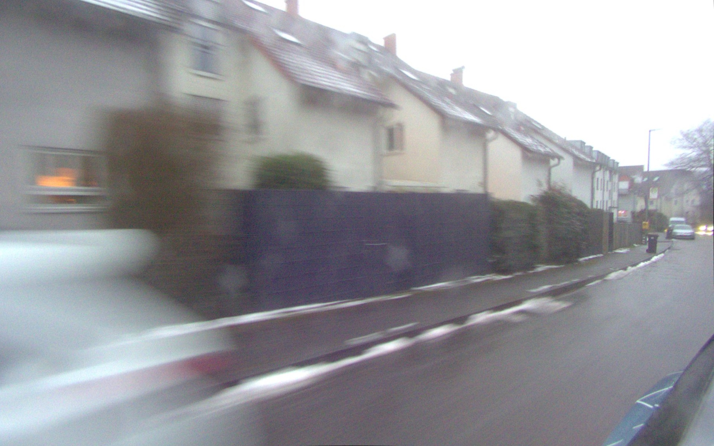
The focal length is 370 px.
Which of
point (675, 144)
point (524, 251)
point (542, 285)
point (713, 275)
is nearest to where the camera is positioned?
point (542, 285)

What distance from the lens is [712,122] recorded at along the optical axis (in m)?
64.8

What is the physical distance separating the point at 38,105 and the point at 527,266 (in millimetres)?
11759

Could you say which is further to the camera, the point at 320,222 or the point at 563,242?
the point at 563,242

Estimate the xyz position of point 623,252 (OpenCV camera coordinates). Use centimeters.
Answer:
(1219, 144, 1659)

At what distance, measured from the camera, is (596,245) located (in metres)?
15.0

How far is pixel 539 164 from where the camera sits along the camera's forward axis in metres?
18.9

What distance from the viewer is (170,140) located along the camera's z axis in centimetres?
462

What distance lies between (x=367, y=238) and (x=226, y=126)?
9.19 feet

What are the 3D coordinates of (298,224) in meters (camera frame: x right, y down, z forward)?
(-0.79, 0.08, 5.45)

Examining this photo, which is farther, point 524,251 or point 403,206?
point 524,251

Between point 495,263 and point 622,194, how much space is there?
6503 cm

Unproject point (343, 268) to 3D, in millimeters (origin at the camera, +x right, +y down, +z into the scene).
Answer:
(-148, 785, 5982)

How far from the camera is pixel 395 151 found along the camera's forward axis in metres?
15.9

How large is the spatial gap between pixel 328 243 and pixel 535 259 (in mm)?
7164

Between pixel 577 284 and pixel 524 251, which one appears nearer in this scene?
pixel 577 284

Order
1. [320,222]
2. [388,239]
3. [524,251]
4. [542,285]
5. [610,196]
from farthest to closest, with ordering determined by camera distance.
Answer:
[610,196]
[524,251]
[542,285]
[388,239]
[320,222]

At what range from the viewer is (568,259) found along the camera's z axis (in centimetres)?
1204

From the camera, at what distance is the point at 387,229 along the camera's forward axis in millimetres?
6648

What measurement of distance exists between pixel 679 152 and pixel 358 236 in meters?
90.0

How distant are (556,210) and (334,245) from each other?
9114 millimetres

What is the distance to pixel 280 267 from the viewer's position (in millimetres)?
5228

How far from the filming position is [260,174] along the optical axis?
8810 mm
